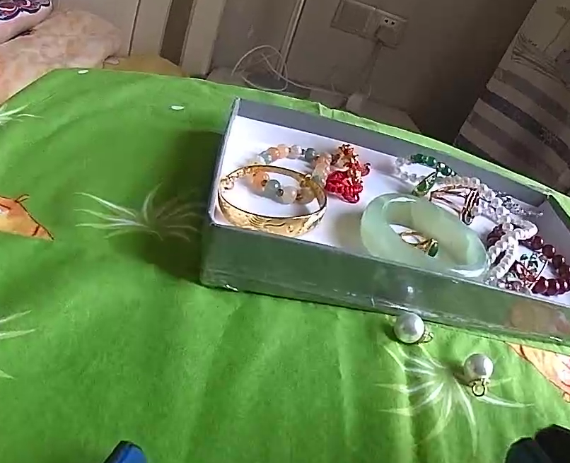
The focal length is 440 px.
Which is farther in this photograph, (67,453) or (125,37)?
(125,37)

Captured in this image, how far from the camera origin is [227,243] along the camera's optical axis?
17.2 centimetres

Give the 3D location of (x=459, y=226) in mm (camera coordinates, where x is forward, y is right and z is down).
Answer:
(256, 107, -6)

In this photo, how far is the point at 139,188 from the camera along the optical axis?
0.238m

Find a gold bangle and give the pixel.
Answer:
[272,202]

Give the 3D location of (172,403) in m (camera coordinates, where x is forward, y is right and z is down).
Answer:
(0.137, -0.039, 0.057)

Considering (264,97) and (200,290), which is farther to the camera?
(264,97)

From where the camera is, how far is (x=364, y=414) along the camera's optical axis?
0.496ft

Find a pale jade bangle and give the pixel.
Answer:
(423,232)

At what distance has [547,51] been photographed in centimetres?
71.2

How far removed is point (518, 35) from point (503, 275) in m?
0.811

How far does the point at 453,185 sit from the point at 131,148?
23.0 cm

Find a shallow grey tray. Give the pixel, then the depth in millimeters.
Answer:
(328, 276), 184 millimeters

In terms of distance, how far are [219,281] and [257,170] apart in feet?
0.318

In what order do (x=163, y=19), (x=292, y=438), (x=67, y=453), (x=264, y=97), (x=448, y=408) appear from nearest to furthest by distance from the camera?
1. (x=67, y=453)
2. (x=292, y=438)
3. (x=448, y=408)
4. (x=264, y=97)
5. (x=163, y=19)

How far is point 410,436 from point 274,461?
0.055 metres

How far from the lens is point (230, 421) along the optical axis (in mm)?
137

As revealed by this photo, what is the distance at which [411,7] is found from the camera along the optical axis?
96.4cm

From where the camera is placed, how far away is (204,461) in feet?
0.400

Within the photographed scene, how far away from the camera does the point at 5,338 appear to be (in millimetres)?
137
